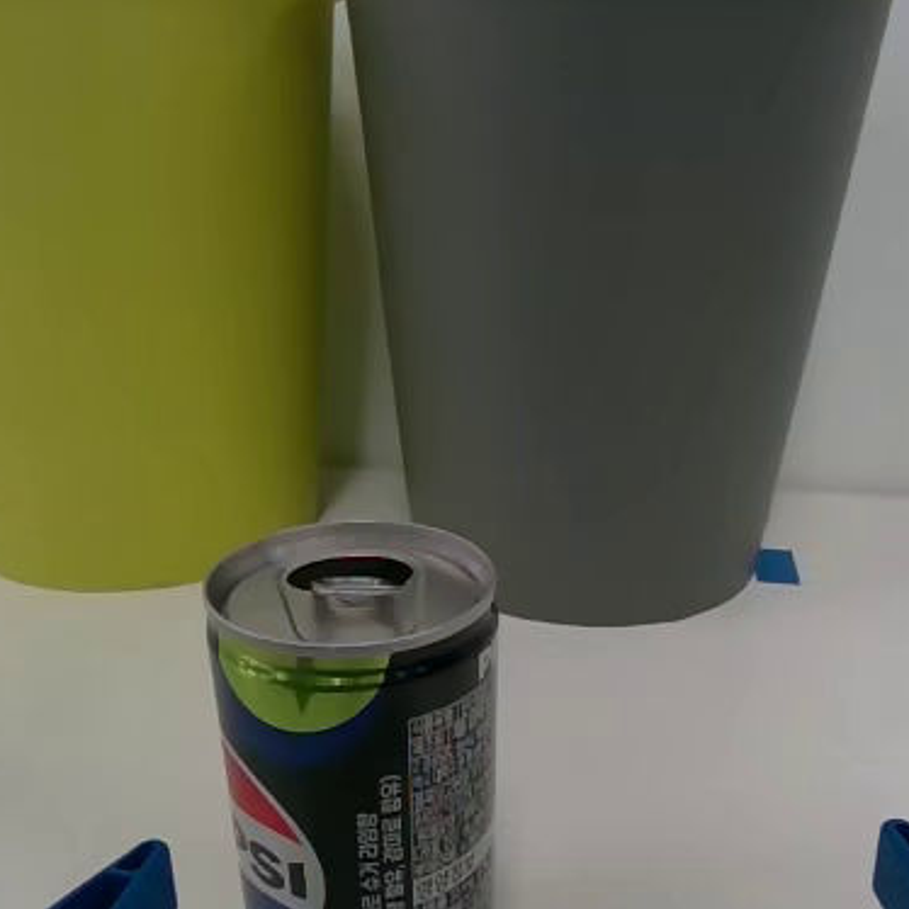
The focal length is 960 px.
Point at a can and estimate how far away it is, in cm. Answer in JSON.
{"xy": [353, 798], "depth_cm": 16.1}
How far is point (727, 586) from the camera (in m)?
0.393
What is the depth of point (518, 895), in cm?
24.1
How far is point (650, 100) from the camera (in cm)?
27.9
